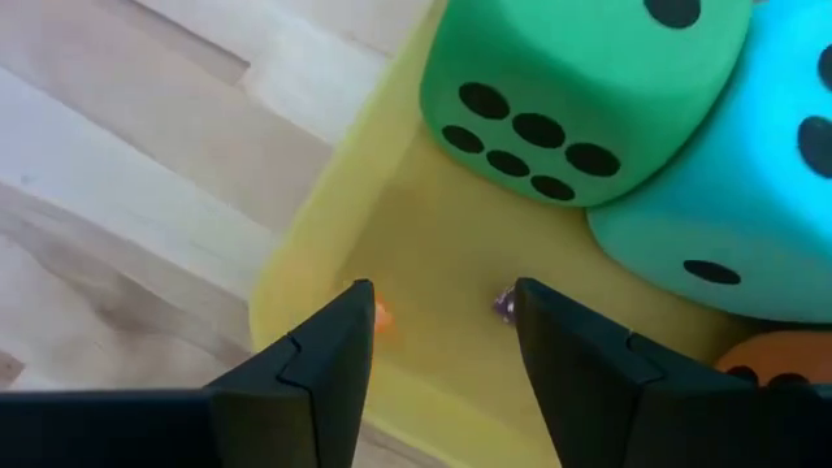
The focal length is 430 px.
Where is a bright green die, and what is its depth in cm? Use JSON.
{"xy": [571, 65], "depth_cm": 10.8}
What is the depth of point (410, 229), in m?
0.18
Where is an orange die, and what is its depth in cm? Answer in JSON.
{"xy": [783, 367], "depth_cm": 14.6}
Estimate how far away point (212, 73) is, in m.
0.18
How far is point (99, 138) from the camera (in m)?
0.17
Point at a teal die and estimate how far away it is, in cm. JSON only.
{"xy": [728, 207], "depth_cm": 11.7}
